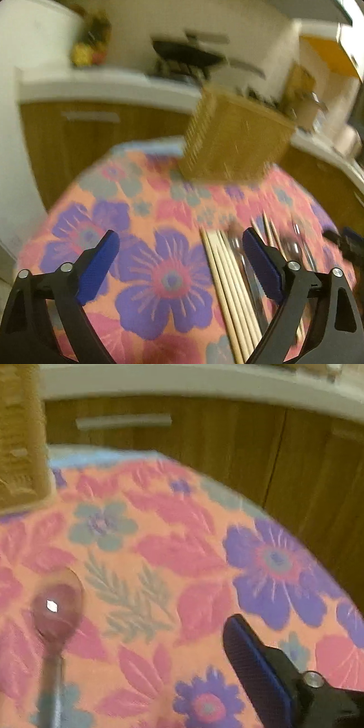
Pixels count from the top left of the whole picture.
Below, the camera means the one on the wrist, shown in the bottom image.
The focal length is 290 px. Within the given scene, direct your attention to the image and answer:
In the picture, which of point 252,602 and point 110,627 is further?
point 252,602

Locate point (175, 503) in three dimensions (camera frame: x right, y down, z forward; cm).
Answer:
(-0.5, -4.1, 27.6)

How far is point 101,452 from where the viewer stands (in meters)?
0.333

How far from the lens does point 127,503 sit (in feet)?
0.875

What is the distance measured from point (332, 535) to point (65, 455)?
0.746 m

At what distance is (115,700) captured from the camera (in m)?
0.139

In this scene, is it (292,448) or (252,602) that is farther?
(292,448)

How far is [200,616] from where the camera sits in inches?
7.45

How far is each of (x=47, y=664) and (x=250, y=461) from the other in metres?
0.495

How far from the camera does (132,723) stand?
0.131 metres

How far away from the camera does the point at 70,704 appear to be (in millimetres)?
131

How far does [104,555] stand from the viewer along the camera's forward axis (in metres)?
0.214

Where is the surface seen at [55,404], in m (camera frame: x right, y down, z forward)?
(-0.167, -0.200, 0.342)

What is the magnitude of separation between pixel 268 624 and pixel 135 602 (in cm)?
9.4

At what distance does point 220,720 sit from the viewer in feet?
0.459

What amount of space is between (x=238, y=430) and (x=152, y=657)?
429mm

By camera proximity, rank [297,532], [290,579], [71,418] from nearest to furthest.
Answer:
[290,579]
[71,418]
[297,532]

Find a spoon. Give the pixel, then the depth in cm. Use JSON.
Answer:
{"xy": [54, 649], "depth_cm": 15.3}
